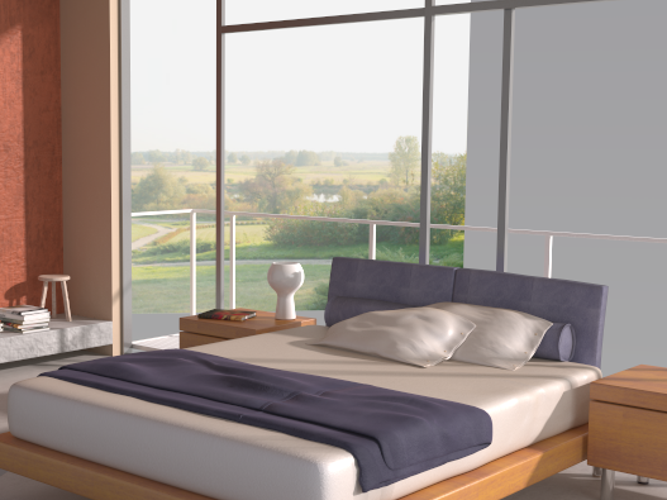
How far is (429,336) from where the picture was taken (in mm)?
5624

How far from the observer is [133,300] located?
25270mm

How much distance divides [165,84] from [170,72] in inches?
10.9

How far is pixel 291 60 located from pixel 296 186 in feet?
9.42

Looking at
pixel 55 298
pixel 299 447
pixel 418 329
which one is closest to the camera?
pixel 299 447

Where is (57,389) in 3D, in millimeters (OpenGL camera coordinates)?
(-1198, -606, -4788)

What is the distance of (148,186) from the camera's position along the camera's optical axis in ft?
82.3

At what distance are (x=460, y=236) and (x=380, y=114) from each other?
3454 millimetres

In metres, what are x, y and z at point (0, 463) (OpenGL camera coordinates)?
(-1.48, -0.95, -4.88)

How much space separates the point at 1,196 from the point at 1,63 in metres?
0.98

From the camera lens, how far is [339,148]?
26.0 m

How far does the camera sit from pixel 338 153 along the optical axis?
26.0m

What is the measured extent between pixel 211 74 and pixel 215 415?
844 inches

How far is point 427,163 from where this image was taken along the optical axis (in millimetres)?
6729

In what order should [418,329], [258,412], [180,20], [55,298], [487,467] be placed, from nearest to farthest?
[258,412] → [487,467] → [418,329] → [55,298] → [180,20]

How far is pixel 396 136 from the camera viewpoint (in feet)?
86.2

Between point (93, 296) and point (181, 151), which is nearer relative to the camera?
point (93, 296)

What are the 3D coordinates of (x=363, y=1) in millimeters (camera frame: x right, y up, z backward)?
(672, 5641, -25804)

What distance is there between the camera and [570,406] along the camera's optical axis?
5.27 metres

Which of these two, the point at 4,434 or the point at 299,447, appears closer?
the point at 299,447

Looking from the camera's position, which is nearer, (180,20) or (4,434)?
(4,434)

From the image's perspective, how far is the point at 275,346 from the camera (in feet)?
19.3

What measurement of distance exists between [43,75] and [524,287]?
4.35 meters
